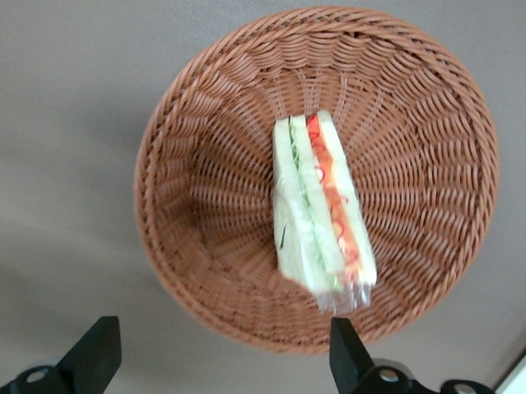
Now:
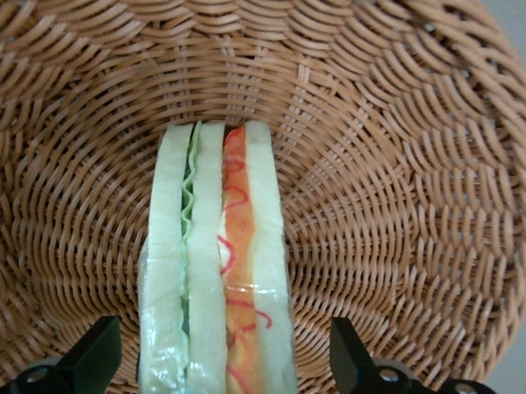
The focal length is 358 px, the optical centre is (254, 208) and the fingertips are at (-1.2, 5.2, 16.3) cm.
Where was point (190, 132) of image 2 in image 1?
[288, 122]
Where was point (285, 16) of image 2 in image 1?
[331, 54]
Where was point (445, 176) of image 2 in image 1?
[434, 125]
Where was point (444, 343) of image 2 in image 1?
[452, 229]
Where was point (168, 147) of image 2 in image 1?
[279, 130]
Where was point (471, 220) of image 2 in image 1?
[453, 148]
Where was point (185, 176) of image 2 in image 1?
[291, 143]
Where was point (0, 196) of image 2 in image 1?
[184, 174]
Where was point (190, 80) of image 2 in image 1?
[283, 94]
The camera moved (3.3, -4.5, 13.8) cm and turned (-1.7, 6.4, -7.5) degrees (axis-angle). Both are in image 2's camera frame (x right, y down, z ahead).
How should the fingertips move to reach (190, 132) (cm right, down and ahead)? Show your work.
In image 1: (288, 122)
Lens distortion: small
Without the rotation = (288, 122) rotated by (1.7, -6.4, 7.5) degrees = (260, 114)
Disparity in x = 260 - 190 = 70 px
Pixels from centre = 260 - 254 = 6 px
Depth = (focal length * move right - pixels from centre * move ahead) / disparity = (358 * 3.3 - 6 * 13.8) / 70 = (1181.4 - 82.8) / 70 = 1098.6 / 70 = 15.7 cm
Right of the camera = (x - centre x) * depth / focal length = (190 - 254) * 15.7 / 358 = -2.8 cm
Down from the camera = (y - centre y) * depth / focal length = (132 - 208) * 15.7 / 358 = -3.3 cm
From the fingertips = (right, down, depth) - fingertips = (-2.8, -3.3, 15.7) - (-1.2, 5.2, 16.3) = (-1.6, -8.5, -0.6) cm
Is that point where the fingertips would close? no
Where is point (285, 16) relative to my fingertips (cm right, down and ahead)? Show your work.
In image 1: (331, 54)
Lens distortion: small
Without the rotation = (331, 54) rotated by (1.7, -6.4, 7.5) degrees = (311, 53)
Disparity in y = 53 - 16 = 37 px
Pixels from centre = 53 - 208 = -155 px
Depth = (focal length * move down - pixels from centre * move ahead) / disparity = (358 * (-4.5) - (-155) * 13.8) / 37 = (-1611 - (-2139)) / 37 = 528 / 37 = 14.3 cm
Right of the camera = (x - centre x) * depth / focal length = (285 - 254) * 14.3 / 358 = 1.2 cm
Down from the camera = (y - centre y) * depth / focal length = (16 - 208) * 14.3 / 358 = -7.7 cm
From the fingertips = (right, down, depth) - fingertips = (1.2, -7.7, 14.3) - (-1.2, 5.2, 16.3) = (2.4, -12.9, -2.0) cm
Is that point where the fingertips would close? no
